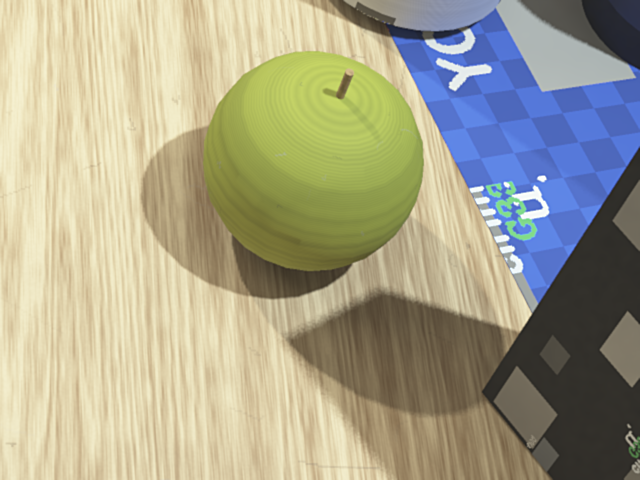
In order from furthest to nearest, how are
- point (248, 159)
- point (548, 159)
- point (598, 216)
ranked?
1. point (548, 159)
2. point (248, 159)
3. point (598, 216)

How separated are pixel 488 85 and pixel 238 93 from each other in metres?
0.12

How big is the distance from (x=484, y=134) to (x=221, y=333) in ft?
0.41

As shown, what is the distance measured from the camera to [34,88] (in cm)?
52.6

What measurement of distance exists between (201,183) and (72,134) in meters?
0.04

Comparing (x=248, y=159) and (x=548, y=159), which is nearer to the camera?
(x=248, y=159)

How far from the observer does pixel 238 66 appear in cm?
55.3

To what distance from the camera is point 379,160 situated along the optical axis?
473mm

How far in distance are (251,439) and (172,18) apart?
0.15 m

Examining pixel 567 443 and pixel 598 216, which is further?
pixel 567 443

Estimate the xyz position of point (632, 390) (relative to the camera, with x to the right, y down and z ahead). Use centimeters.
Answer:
(8.1, 3.9, 44.7)

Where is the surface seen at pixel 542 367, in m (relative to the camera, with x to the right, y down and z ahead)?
(0.061, 0.035, 0.474)

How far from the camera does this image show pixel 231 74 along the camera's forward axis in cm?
55.0

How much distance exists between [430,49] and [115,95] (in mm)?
112

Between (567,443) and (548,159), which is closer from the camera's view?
(567,443)

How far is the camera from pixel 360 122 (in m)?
0.47

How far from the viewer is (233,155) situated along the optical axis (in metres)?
0.48

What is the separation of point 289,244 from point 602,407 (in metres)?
0.10

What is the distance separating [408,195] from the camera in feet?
1.59

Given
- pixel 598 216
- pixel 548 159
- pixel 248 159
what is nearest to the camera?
pixel 598 216

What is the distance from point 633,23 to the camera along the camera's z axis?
0.59 metres

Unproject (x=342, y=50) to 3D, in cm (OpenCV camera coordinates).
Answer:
(0.7, -6.3, 56.9)

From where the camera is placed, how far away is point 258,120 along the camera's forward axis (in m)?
0.47
